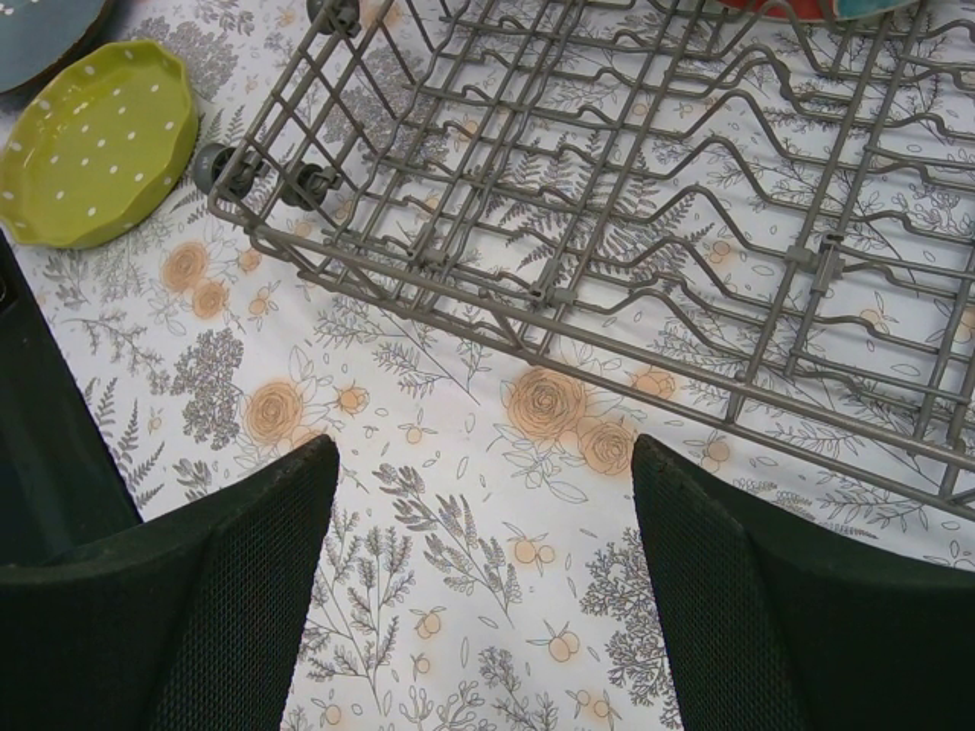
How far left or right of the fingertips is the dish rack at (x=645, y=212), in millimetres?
Right: 89 millimetres

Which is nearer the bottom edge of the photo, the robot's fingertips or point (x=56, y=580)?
Point (x=56, y=580)

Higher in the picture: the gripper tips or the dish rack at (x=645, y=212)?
The dish rack at (x=645, y=212)

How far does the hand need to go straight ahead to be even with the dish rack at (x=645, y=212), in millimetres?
204 millimetres

